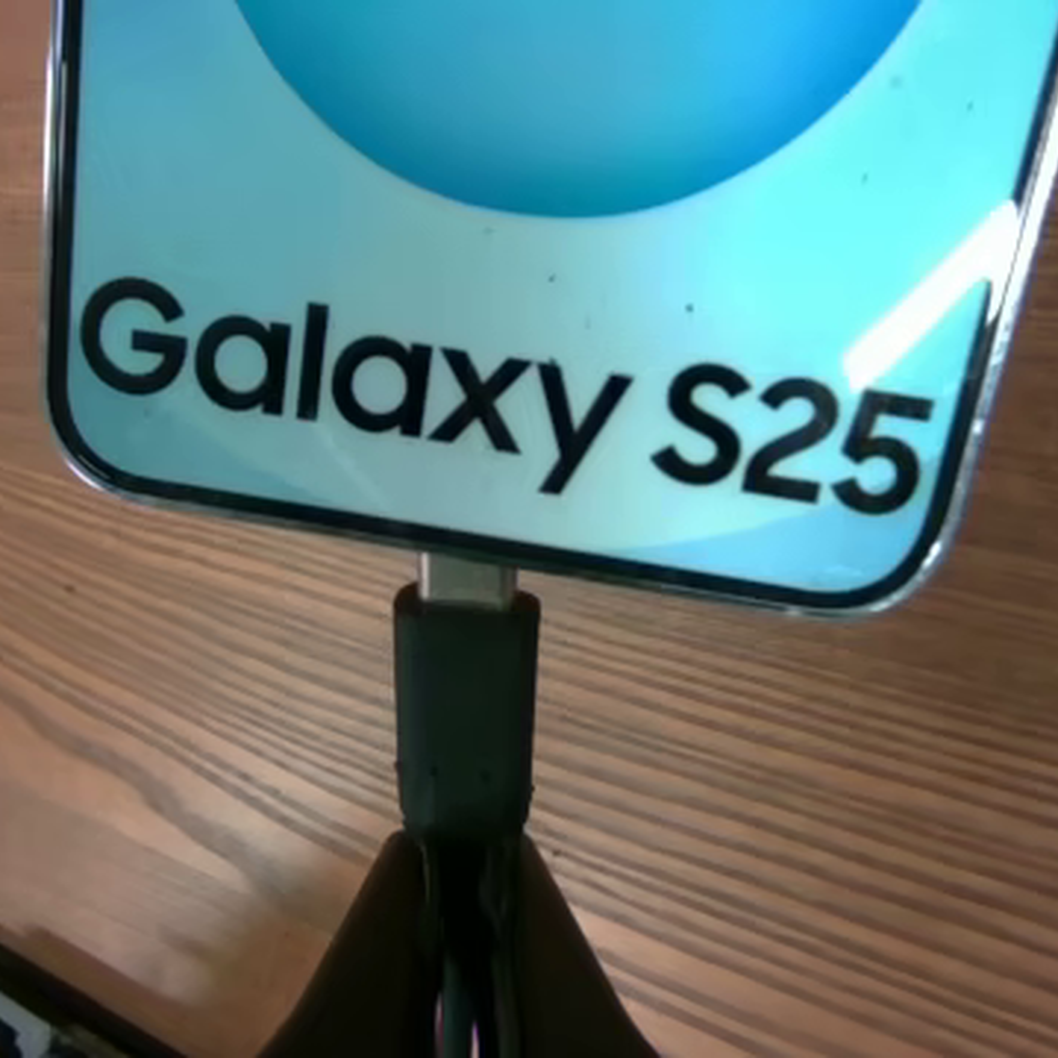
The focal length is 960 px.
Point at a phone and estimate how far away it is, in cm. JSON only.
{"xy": [536, 274], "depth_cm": 6.4}
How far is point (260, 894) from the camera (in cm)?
38.1
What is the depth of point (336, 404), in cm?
6.7
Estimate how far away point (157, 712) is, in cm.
40.7
